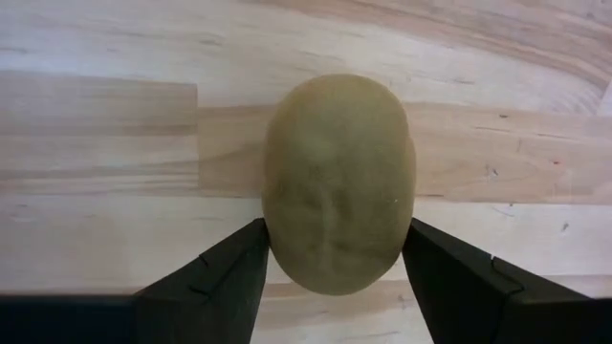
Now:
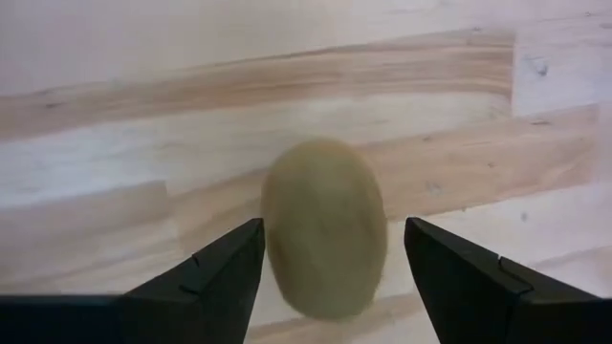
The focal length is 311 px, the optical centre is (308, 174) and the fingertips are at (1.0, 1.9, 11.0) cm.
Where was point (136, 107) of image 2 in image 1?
out of view
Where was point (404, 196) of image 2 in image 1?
[457, 174]
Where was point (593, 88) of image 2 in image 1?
out of view
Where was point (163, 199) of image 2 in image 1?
[189, 108]
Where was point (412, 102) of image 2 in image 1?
[503, 68]
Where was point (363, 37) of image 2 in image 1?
out of view
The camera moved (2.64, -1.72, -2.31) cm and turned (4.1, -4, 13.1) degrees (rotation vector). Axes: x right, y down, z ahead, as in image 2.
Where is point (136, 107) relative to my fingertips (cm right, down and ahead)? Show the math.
Same point in image 1: out of view, so can't triangulate
Depth by eye: about 12.7 cm
Right of the camera = (x - centre x) * depth / focal length = (136 - 308) * 12.7 / 311 = -7.0 cm
Down from the camera = (y - centre y) * depth / focal length = (107 - 174) * 12.7 / 311 = -2.7 cm
From the fingertips = (right, down, depth) - fingertips = (-7.0, -2.7, 12.7) - (1.0, 1.9, 11.0) = (-8.0, -4.6, 1.7) cm
Between the fingers? no
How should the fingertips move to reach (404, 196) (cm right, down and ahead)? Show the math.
Same point in image 1: (457, 174)
Lens distortion: small
Without the rotation = (457, 174) rotated by (-4.1, 4, -13.1) degrees = (483, 159)
Parallax in x = 483 - 404 = 79 px
Pixels from centre = 483 - 308 = 175 px
Depth = (focal length * move right - pixels from centre * move ahead) / parallax = (311 * 2.64 - 175 * (-2.31)) / 79 = (821.04 - (-404.25)) / 79 = 1225.29 / 79 = 15.5 cm
Right of the camera = (x - centre x) * depth / focal length = (404 - 308) * 15.5 / 311 = 4.8 cm
Down from the camera = (y - centre y) * depth / focal length = (196 - 174) * 15.5 / 311 = 1.1 cm
From the fingertips = (right, down, depth) - fingertips = (4.8, 1.1, 15.5) - (1.0, 1.9, 11.0) = (3.8, -0.8, 4.5) cm
Between the fingers? no
